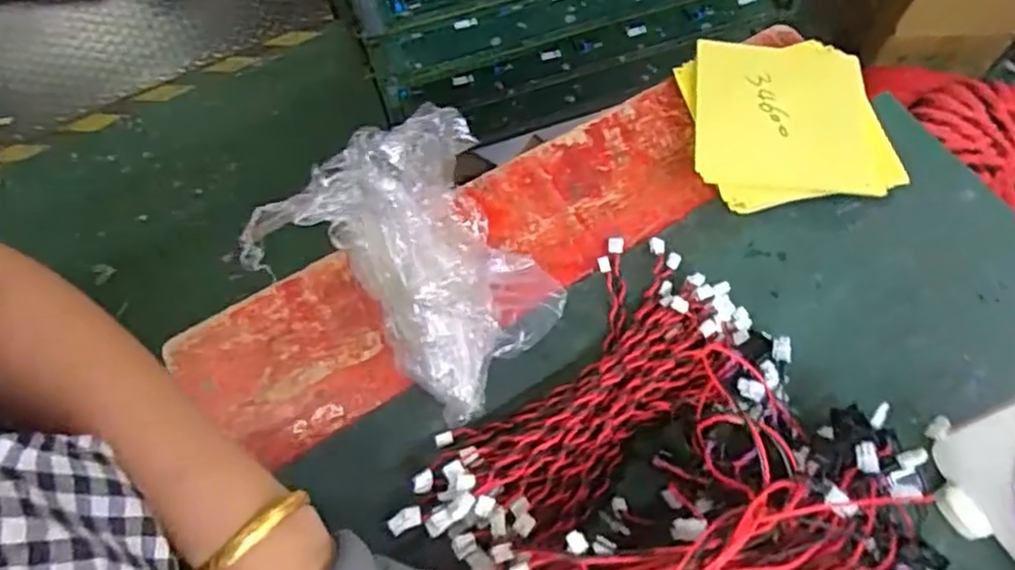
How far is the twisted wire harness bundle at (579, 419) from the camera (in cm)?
60.2
